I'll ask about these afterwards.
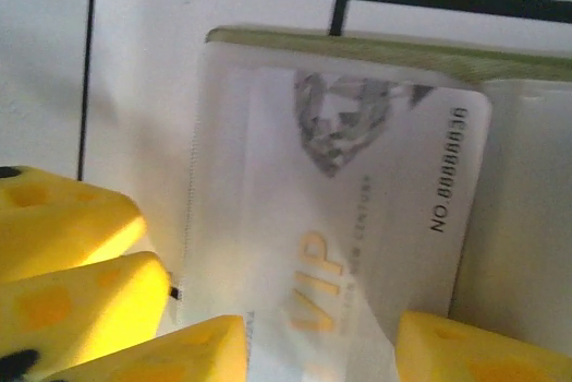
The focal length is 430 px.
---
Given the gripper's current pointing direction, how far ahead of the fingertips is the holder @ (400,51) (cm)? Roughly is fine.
Estimated 3 centimetres.
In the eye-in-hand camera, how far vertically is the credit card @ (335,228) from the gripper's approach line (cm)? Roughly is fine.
2 centimetres up in the wrist view.
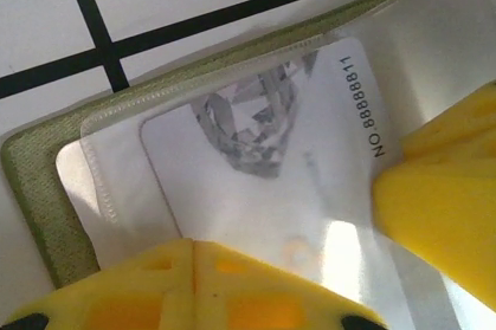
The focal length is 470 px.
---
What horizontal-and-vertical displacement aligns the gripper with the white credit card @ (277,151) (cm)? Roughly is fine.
Just 2 centimetres right and 2 centimetres up.
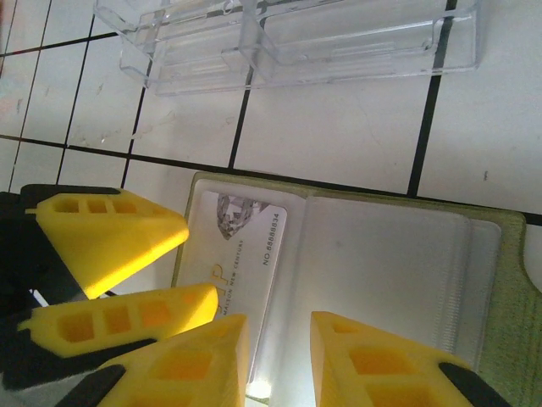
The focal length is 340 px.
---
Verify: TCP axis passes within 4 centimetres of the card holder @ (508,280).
nope
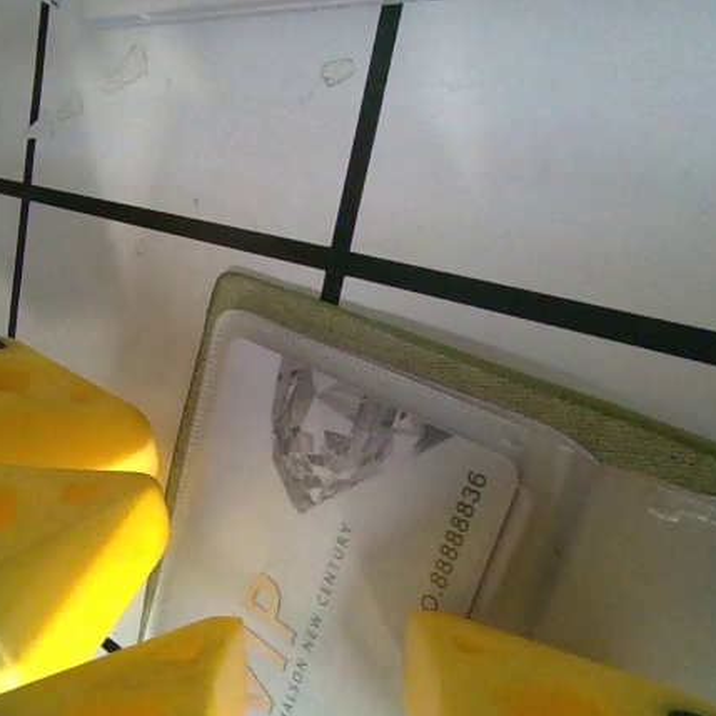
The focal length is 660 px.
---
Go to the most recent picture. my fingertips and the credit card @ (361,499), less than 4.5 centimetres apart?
yep
